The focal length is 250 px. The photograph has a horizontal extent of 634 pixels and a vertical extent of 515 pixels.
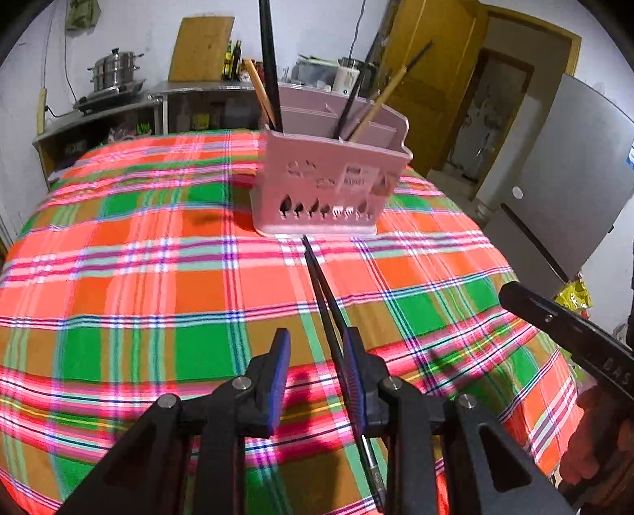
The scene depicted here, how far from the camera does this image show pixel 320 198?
0.791 feet

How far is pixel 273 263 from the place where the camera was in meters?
0.227

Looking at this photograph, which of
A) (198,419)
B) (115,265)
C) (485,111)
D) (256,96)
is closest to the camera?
(198,419)

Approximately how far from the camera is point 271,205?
233mm

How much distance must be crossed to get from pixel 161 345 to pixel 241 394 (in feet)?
0.386

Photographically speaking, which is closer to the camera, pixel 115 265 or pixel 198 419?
pixel 198 419

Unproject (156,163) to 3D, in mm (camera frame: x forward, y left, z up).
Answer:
(315, 251, 151)

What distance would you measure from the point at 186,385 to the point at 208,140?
444 mm

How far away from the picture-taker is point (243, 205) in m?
0.275

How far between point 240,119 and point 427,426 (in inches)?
62.79

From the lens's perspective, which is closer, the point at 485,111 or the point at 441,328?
the point at 441,328

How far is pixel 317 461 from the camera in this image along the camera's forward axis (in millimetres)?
119

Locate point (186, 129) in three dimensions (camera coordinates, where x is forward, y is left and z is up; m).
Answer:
(1.170, 0.748, 0.751)

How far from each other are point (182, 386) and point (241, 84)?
1.336 m

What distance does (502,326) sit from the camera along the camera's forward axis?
232mm

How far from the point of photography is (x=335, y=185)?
0.232 metres

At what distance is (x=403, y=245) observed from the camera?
0.291 metres

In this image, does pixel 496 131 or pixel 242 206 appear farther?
pixel 496 131

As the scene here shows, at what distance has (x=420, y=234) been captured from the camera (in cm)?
32.0

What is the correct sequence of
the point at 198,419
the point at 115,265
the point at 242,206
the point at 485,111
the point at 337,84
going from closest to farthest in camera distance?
the point at 198,419 < the point at 115,265 < the point at 242,206 < the point at 337,84 < the point at 485,111

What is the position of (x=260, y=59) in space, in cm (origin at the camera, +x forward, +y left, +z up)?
(113.8, 33.2, 120.2)

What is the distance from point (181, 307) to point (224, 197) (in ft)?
0.482
